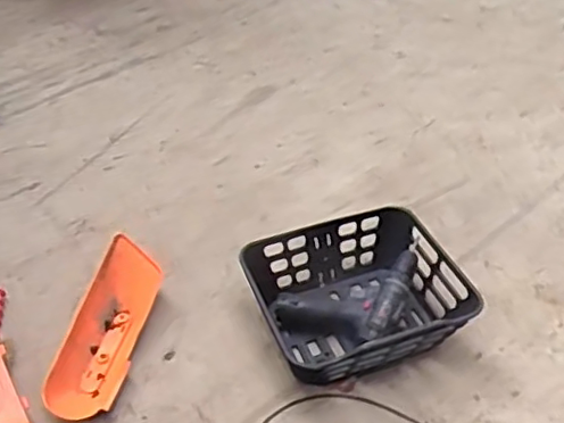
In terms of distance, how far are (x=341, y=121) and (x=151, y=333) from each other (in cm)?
71.0

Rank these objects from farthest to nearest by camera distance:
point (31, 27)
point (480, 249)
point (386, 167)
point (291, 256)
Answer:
point (31, 27), point (386, 167), point (480, 249), point (291, 256)

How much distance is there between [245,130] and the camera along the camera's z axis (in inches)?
60.10

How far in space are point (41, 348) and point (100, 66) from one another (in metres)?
0.913

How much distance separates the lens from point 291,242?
3.699 feet

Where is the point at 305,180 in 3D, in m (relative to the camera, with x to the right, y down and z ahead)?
(0.048, -0.065, 1.404)

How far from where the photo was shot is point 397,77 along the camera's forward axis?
1.678 metres

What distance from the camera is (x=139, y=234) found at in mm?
1246

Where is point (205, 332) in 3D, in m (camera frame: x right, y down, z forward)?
(-0.126, 0.200, 1.095)

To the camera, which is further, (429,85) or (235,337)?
(429,85)

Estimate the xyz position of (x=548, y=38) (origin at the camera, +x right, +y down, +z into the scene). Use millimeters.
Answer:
(728, -473, 1863)

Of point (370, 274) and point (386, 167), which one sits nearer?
point (370, 274)

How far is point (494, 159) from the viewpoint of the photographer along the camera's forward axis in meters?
1.452

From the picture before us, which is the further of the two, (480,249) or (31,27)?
(31,27)

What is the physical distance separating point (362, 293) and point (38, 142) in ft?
2.733

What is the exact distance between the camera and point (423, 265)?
1130 millimetres

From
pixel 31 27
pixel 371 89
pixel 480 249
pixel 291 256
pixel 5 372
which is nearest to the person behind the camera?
pixel 5 372

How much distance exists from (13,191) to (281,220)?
21.99 inches

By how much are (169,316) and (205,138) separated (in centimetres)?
52.2

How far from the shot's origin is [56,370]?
1.018 m

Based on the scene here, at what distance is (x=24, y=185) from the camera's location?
1374 millimetres

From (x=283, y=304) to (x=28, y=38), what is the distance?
1207mm

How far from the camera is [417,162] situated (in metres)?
1.451
